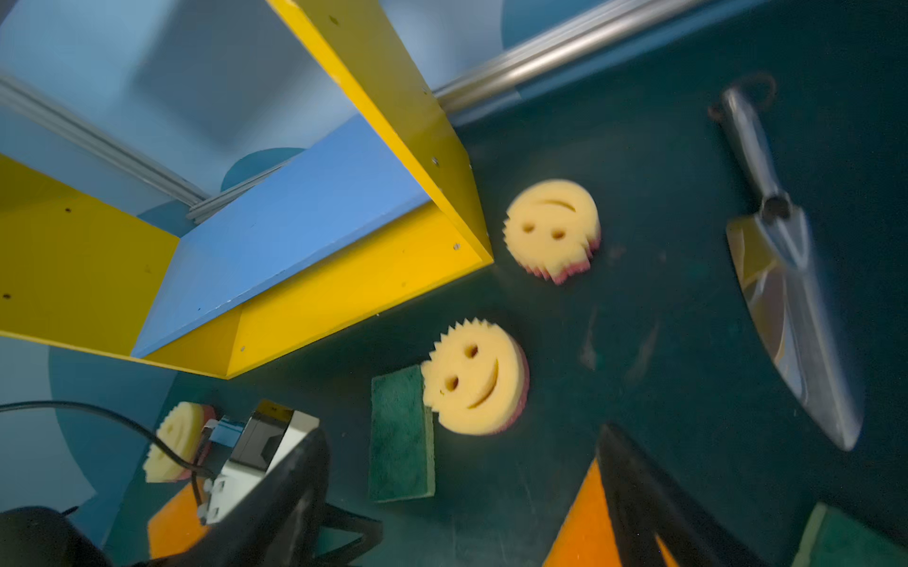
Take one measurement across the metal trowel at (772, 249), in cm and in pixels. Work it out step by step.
Physical size ≈ 29.7 cm
Endpoints: (725, 91), (829, 438)
Apparent size = √((829 - 725)² + (438 - 91)²) = 362 px
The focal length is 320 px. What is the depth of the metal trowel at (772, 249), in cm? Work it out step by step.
Depth = focal length · physical size / apparent size = 320 · 29.7 / 362 = 26.3 cm
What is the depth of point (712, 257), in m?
0.290
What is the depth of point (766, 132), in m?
0.315
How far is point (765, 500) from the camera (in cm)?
21.4
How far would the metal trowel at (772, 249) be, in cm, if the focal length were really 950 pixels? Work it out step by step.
Depth = focal length · physical size / apparent size = 950 · 29.7 / 362 = 77.9 cm
